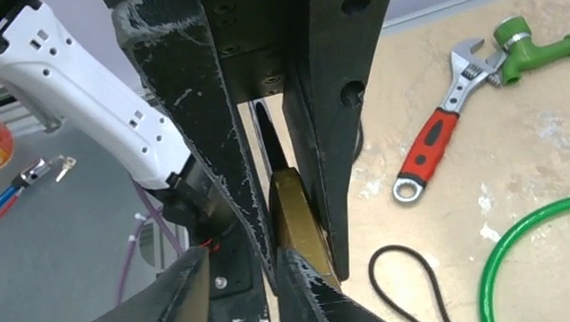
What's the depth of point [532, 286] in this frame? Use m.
About 0.498 metres

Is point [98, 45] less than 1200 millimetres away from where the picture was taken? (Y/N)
Y

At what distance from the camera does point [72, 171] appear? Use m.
About 0.712 metres

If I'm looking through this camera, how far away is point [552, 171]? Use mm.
About 557 millimetres

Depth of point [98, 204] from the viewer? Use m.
About 0.668 metres

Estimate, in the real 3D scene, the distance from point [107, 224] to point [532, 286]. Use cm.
About 50.3 centimetres

